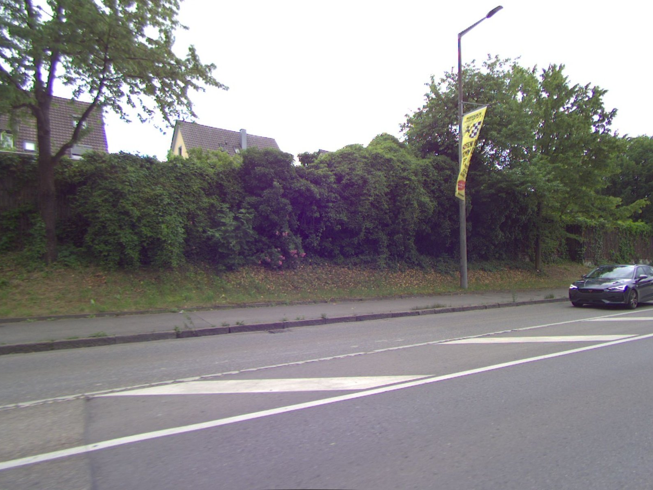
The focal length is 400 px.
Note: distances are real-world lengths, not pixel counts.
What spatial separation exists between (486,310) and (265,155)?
880 cm

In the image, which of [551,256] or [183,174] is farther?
[551,256]

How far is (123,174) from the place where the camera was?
1201cm

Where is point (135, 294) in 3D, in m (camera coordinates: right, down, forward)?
(-5.25, 1.31, 10.86)

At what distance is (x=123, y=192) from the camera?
1194cm

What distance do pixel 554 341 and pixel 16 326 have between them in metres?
10.4

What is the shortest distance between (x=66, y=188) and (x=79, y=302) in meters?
4.67

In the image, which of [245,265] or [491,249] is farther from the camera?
[491,249]

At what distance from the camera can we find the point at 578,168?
23220 mm

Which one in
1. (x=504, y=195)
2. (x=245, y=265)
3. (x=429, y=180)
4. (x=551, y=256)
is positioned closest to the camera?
(x=245, y=265)

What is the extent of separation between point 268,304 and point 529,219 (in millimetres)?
21806

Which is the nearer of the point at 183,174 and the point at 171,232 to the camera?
the point at 171,232

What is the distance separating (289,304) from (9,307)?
6864mm

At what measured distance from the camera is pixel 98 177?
11920 millimetres

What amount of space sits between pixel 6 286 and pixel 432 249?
58.0ft

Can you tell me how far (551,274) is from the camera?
24616mm

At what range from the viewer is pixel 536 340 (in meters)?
7.37

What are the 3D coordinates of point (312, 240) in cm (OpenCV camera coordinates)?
(-54, -16, 1543)

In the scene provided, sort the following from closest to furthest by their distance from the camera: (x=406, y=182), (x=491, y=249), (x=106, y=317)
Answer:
1. (x=106, y=317)
2. (x=406, y=182)
3. (x=491, y=249)

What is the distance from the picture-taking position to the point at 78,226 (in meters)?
12.7

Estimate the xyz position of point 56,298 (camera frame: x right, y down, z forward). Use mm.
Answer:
(-6889, 1317, 9996)

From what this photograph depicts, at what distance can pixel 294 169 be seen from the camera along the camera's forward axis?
15.3 m

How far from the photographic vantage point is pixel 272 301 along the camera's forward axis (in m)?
12.1
